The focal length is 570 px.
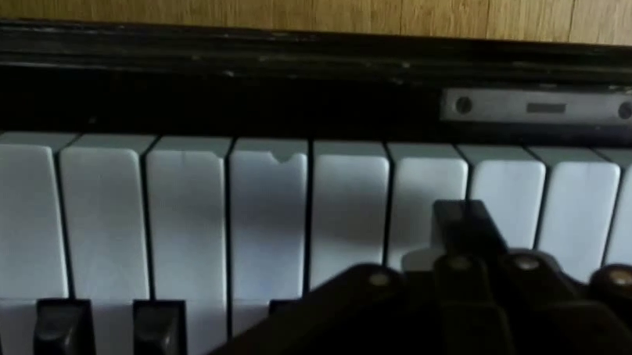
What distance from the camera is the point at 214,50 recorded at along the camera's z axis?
0.627 feet

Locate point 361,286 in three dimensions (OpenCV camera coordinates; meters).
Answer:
(0.009, 0.022, 0.116)

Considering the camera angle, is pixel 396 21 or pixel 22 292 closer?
pixel 22 292

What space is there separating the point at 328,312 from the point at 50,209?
0.100 m

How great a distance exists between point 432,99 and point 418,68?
0.038 feet

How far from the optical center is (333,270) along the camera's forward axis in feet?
0.582

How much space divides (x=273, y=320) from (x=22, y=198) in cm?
9.8

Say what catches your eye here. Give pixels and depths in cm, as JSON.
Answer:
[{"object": "metal plate", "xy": [544, 107], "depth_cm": 18.3}]

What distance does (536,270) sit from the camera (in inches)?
4.83

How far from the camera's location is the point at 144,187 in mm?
168

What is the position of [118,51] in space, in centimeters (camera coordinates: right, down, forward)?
(-6.2, -4.0, 18.5)

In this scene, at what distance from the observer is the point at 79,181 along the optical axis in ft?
0.545

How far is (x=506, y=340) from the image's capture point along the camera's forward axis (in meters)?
0.092

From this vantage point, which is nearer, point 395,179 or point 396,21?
point 395,179

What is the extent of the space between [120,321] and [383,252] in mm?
84

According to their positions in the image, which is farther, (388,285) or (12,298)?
(12,298)

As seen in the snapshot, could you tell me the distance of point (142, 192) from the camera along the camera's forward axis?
168mm

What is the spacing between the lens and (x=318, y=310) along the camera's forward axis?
4.30 inches
